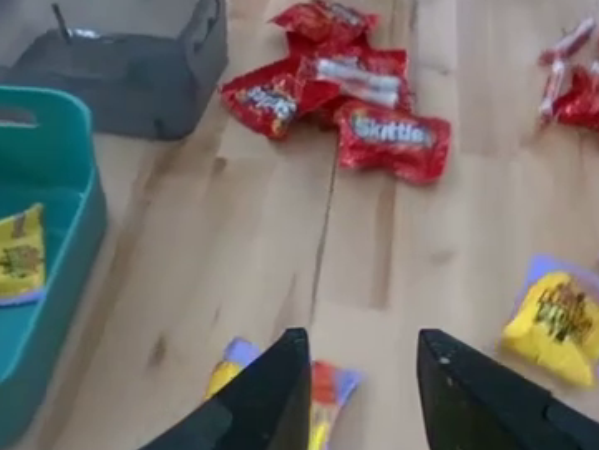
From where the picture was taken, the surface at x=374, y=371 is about 29.0 cm away.
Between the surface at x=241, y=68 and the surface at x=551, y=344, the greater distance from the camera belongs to the surface at x=241, y=68.
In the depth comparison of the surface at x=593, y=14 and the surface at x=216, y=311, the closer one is the surface at x=216, y=311.
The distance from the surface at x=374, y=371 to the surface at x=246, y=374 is 22.2 cm.
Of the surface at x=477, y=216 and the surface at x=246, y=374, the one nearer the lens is the surface at x=246, y=374.
